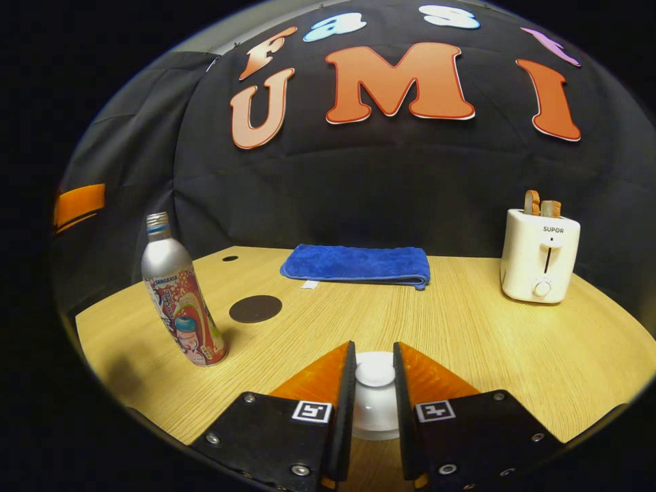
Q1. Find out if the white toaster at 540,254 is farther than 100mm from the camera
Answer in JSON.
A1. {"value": true}

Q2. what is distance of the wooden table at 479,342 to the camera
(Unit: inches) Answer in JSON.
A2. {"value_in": 7.6}

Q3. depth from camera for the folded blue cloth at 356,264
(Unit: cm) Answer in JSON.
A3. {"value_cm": 48.5}

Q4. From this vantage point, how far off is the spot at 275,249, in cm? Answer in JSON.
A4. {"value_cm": 69.5}

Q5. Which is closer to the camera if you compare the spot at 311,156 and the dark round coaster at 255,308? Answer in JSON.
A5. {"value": "dark round coaster at 255,308"}

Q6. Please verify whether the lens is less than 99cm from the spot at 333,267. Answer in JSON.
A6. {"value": true}

